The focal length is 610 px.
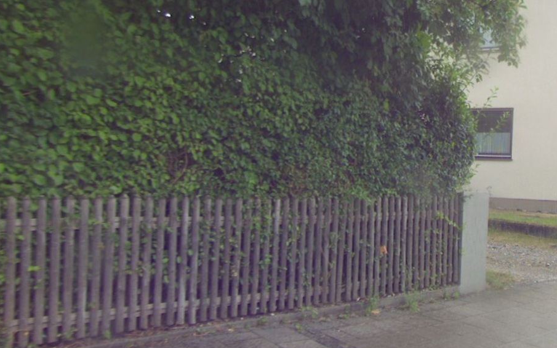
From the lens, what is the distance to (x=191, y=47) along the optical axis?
496 cm

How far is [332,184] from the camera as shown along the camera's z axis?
591 centimetres

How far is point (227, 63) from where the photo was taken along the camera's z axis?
207 inches

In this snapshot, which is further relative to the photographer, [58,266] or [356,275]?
[356,275]

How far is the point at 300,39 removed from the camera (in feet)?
18.3

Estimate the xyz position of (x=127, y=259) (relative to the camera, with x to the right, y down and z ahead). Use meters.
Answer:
(-1.09, 0.61, 4.67)

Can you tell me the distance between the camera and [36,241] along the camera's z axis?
4.36 meters

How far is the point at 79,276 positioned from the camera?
5.46m

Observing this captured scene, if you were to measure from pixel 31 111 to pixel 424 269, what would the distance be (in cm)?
408

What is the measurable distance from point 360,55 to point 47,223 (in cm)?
343

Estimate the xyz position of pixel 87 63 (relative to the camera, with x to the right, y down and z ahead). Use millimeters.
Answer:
(-1340, -759, 4558)

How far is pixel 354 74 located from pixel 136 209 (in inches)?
103

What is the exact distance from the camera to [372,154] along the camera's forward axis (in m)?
6.09

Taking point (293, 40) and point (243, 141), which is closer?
point (243, 141)

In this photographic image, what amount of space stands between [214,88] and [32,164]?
6.10 ft

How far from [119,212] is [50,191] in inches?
19.1

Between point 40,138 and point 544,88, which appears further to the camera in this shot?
point 544,88

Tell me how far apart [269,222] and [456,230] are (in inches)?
102

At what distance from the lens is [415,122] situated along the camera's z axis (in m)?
6.84

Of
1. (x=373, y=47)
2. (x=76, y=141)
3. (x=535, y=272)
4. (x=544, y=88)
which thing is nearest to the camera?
(x=76, y=141)

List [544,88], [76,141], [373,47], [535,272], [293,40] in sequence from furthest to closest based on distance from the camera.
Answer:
[544,88]
[535,272]
[373,47]
[293,40]
[76,141]

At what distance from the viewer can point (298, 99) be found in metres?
5.59

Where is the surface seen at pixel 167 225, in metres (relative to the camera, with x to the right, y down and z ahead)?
(-0.83, 0.38, 4.81)
